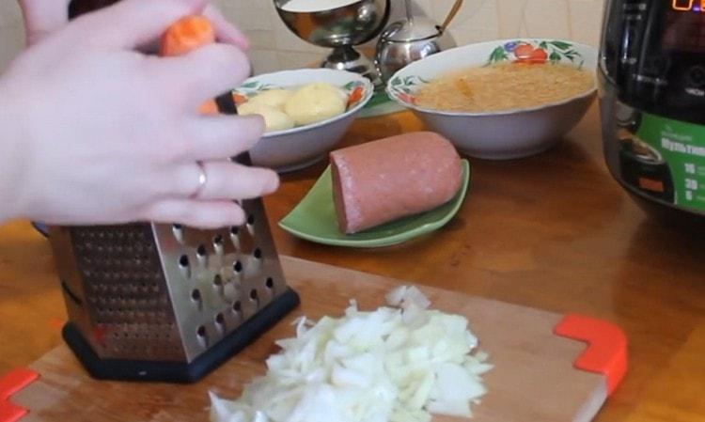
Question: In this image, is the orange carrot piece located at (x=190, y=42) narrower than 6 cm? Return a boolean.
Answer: true

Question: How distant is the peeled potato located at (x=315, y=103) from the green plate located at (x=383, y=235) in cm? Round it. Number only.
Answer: 21

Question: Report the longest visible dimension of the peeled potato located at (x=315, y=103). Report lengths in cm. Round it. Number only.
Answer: 6

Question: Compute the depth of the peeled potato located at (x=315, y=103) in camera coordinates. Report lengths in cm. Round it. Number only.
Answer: 139

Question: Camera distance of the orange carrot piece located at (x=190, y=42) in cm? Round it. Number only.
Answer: 94

